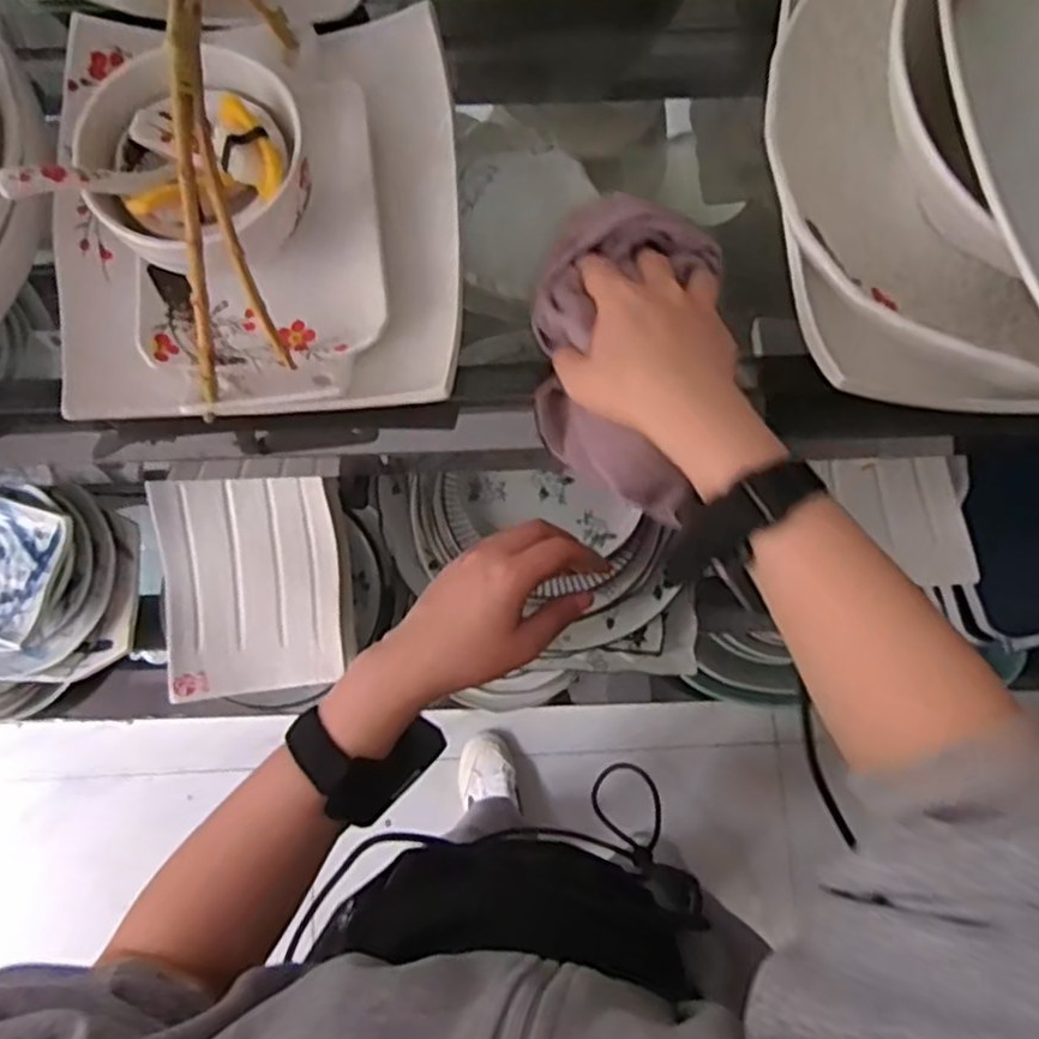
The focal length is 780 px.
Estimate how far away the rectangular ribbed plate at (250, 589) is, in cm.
63.4
